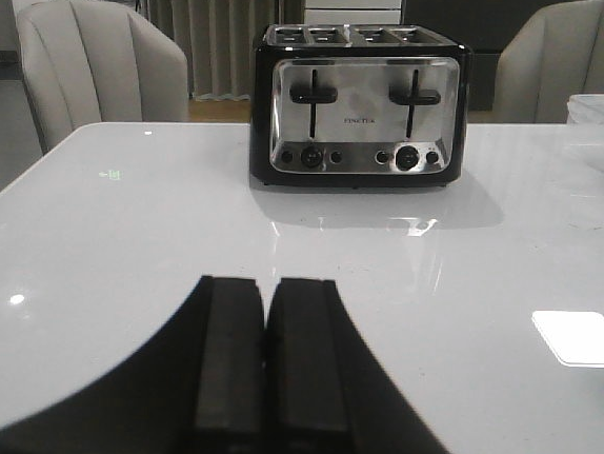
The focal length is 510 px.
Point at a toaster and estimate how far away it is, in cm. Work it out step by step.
Location: (359, 104)
Opposite edges: (251, 103), (465, 108)
Size in pixels = √((465 - 251)² + (108 - 103)²) = 214 px
Physical size ≈ 25.2 cm
Distance from the camera = focal length · physical size / size in pixels = 510 · 25.2 / 214 = 60.1 cm
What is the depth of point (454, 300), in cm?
44.0
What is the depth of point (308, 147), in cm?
62.7
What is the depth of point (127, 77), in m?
1.62
